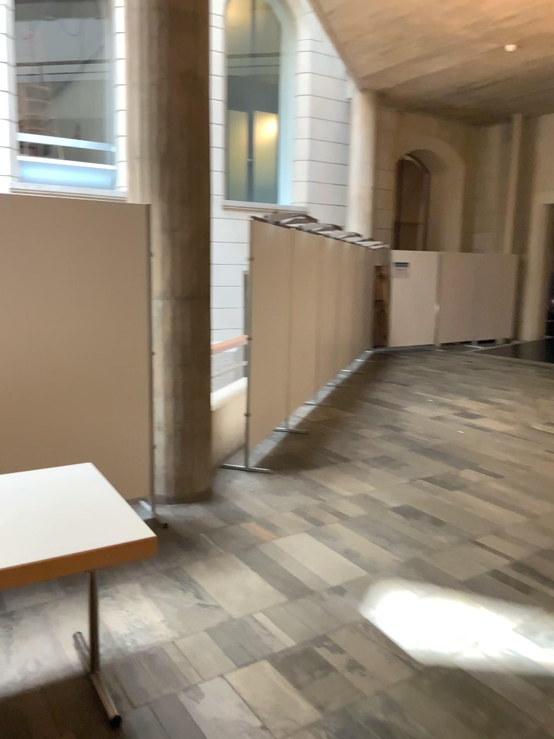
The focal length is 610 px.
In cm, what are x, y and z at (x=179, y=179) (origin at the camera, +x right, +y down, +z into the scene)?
(-60, -113, 381)

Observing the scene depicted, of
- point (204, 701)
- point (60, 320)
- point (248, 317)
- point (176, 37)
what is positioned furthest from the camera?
point (248, 317)

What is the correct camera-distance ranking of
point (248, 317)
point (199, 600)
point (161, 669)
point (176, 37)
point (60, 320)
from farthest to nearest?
point (248, 317)
point (176, 37)
point (60, 320)
point (199, 600)
point (161, 669)

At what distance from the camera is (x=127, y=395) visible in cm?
374

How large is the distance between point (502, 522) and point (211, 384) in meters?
2.13

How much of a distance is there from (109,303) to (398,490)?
94.2 inches

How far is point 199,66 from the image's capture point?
3779 millimetres

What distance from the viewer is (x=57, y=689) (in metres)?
2.27

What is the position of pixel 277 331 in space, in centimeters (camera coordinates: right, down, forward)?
(1, -24, 499)

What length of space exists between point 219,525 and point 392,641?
1438mm

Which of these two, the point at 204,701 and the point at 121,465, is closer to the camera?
the point at 204,701

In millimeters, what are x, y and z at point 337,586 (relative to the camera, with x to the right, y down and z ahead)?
(310, 1128, 3086)

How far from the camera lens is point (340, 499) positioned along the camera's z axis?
4262mm

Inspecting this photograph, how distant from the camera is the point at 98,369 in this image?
142 inches

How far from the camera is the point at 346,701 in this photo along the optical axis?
2250mm

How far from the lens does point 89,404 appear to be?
3609mm

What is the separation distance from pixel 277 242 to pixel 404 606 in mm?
2891

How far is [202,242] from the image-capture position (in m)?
3.94

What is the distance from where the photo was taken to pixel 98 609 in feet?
9.31

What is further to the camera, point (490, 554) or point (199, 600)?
point (490, 554)

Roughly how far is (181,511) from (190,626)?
129 cm

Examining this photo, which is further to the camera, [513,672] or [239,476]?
[239,476]

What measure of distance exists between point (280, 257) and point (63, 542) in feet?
11.1
